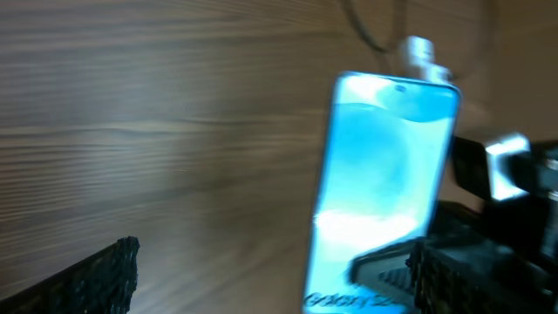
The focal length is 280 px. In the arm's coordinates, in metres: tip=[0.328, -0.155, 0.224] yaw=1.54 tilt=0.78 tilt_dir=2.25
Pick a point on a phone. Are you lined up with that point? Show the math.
Phone: at (392, 112)
Where the gripper would land if lowered vertically: (139, 193)
Error right in the picture: about 0.078 m
Error up in the picture: about 0.058 m
Picture right, in the arm's axes = (cos(yaw), sin(yaw)) = (cos(1.54), sin(1.54)) = (0.031, 1.000)
Picture up, in the arm's axes = (-sin(yaw), cos(yaw)) = (-1.000, 0.031)
Move = error right * picture right + error up * picture up = 0.078 * (0.031, 1.000) + 0.058 * (-1.000, 0.031) = (-0.056, 0.080) m
Target = tip + move = (0.328, -0.155) + (-0.056, 0.080) = (0.272, -0.075) m
Length of the move = sqrt((-0.056)^2 + 0.080^2) = 0.098 m
Lined up (within 0.02 m)? 0.098 >= 0.02, so no
